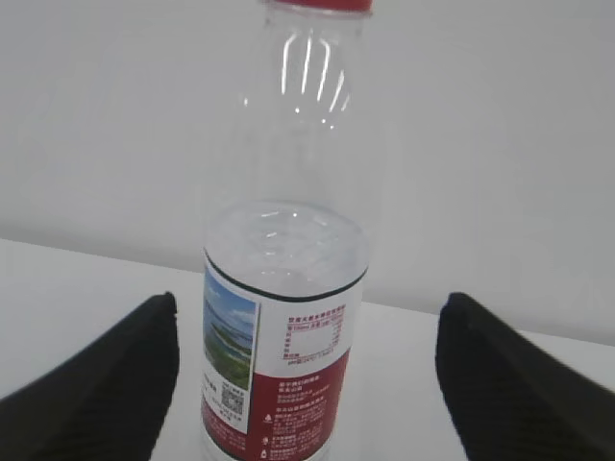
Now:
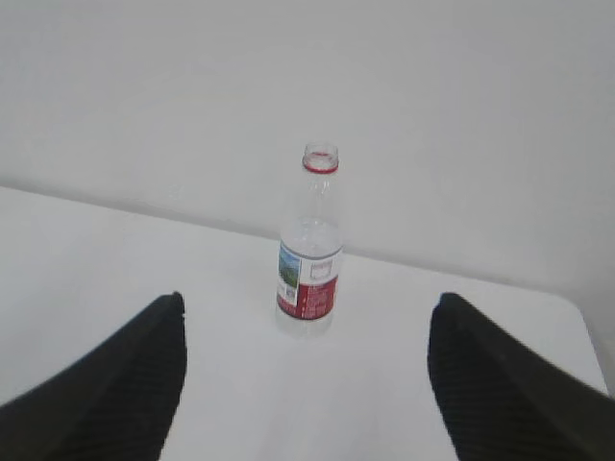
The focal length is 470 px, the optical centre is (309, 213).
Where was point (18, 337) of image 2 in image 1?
out of view
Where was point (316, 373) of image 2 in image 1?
out of view
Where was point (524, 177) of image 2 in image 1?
out of view
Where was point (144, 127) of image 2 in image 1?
out of view
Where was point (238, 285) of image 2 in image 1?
hidden
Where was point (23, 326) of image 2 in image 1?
out of view
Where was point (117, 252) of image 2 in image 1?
out of view
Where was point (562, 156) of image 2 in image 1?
out of view
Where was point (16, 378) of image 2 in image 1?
out of view
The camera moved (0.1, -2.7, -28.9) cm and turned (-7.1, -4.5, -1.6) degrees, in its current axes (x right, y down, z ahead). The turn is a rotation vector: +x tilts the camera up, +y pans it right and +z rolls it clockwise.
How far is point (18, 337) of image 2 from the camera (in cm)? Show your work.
In image 1: out of view, so can't triangulate
Estimated depth ≈ 47.5 cm
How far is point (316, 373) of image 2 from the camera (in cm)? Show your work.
In image 1: out of view, so can't triangulate
Estimated depth ≈ 46.3 cm
